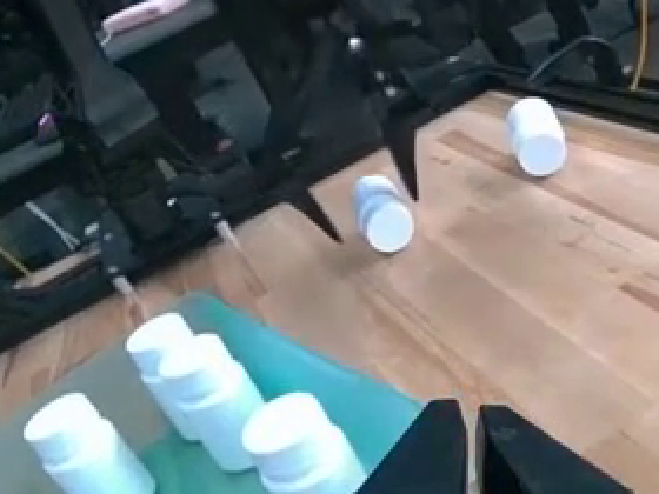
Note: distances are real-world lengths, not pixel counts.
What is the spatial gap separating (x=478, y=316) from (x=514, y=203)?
140 millimetres

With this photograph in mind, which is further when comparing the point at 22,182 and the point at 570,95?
the point at 22,182

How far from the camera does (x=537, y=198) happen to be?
547 mm

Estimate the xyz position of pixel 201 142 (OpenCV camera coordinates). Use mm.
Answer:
(-196, -162, 1231)

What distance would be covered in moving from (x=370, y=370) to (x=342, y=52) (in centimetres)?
18.8

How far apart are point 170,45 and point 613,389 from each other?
100.7cm

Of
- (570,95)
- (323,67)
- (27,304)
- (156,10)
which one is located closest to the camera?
(323,67)

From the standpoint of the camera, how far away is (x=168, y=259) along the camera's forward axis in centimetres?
75.5

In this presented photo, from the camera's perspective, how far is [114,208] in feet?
2.411

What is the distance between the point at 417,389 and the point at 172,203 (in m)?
0.411

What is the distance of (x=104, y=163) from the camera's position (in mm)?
689

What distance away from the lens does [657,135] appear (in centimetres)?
55.2

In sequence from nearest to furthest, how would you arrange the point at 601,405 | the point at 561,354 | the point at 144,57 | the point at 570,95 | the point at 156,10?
the point at 601,405
the point at 561,354
the point at 570,95
the point at 144,57
the point at 156,10

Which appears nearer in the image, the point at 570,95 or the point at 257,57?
the point at 257,57

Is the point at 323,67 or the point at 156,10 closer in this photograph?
the point at 323,67

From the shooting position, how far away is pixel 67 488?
408 millimetres

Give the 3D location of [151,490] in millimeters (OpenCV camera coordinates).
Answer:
(-98, 137, 428)

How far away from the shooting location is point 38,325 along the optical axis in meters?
0.747

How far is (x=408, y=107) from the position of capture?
0.503 metres

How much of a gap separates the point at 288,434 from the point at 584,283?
215 millimetres

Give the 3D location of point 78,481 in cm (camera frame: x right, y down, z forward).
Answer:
(-13.0, 12.3, 40.4)

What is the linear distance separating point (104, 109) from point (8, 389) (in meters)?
0.250

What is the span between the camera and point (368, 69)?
1.499ft
